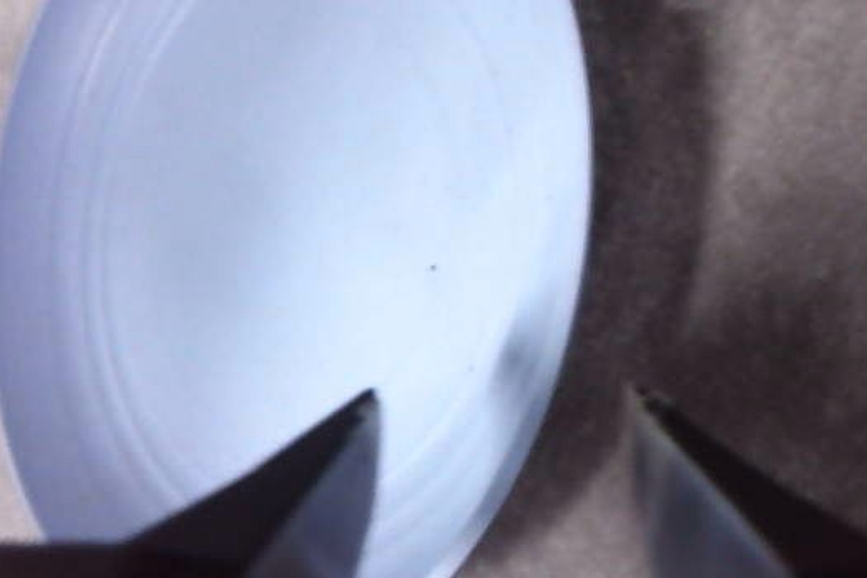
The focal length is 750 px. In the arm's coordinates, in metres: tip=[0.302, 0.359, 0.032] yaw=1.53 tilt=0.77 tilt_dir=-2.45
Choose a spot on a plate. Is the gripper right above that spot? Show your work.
Plate: at (294, 166)
Where the gripper would land: (521, 407)
Gap right in the image ~ -0.069 m
Gap up in the image ~ 0.058 m
Image right, in the arm's axes = (cos(yaw), sin(yaw)) = (cos(1.53), sin(1.53)) = (0.041, 0.999)
Image up, in the arm's axes = (-sin(yaw), cos(yaw)) = (-0.999, 0.041)
Move = gap right * image right + gap up * image up = -0.069 * (0.041, 0.999) + 0.058 * (-0.999, 0.041) = (-0.061, -0.067) m
New position = tip + move = (0.302, 0.359) + (-0.061, -0.067) = (0.241, 0.292) m
Distance to move = sqrt((-0.061)**2 + (-0.067)**2) = 0.091 m
Lined up (within 0.02 m)? 0.091 >= 0.02, so no
